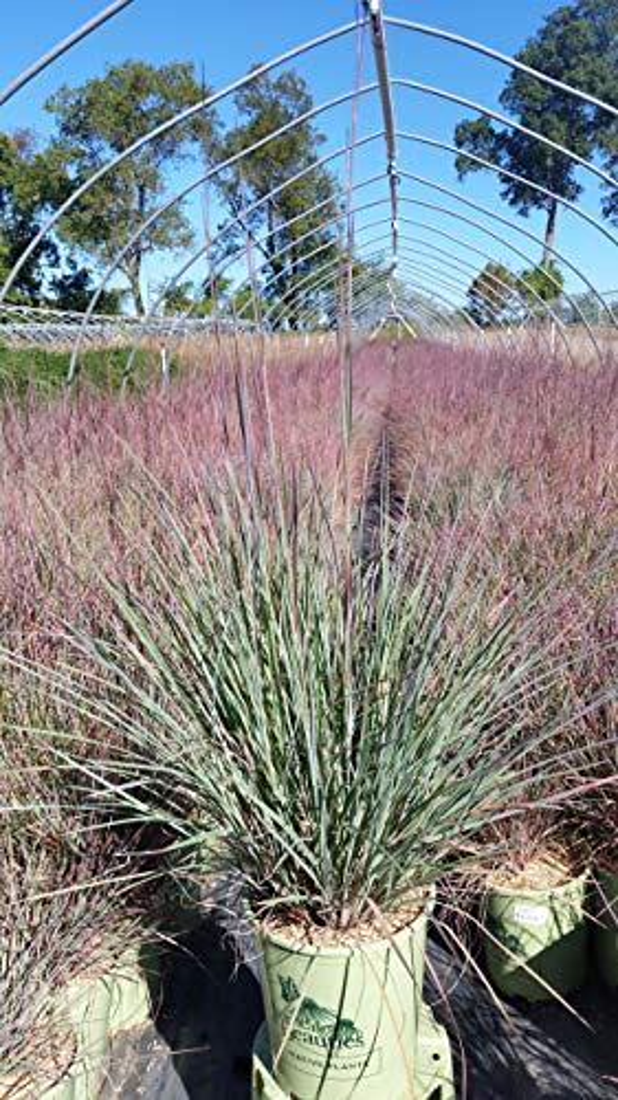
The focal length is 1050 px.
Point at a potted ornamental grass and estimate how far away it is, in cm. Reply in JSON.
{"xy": [537, 905], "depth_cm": 206.3}
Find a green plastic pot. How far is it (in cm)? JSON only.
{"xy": [537, 940], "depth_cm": 208.6}
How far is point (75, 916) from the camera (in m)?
1.877
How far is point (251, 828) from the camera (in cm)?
174.8
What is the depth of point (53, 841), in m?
2.010
